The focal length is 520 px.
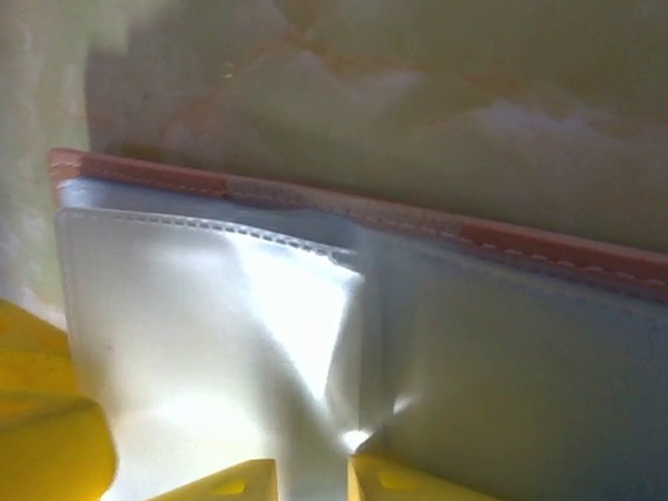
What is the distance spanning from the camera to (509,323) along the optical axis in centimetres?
6.9

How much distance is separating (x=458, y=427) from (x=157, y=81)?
8.4 centimetres

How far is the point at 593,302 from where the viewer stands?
64mm

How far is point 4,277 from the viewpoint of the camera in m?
0.183

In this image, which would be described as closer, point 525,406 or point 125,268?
point 525,406

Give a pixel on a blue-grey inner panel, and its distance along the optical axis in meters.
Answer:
(568, 398), 0.067 meters

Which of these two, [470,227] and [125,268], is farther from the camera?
[125,268]

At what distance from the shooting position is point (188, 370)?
0.107 metres

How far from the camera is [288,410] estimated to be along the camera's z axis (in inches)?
3.72

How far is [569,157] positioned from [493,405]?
3.4cm

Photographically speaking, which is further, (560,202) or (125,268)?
(125,268)

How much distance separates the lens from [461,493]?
7.4 cm

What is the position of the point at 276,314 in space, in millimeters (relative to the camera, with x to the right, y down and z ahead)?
(-10, 11, 89)

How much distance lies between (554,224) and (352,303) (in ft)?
0.101

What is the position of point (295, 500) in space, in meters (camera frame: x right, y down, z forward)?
(-0.008, 0.050, 0.100)

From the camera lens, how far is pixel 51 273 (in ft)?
0.515

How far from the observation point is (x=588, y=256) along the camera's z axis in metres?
0.064
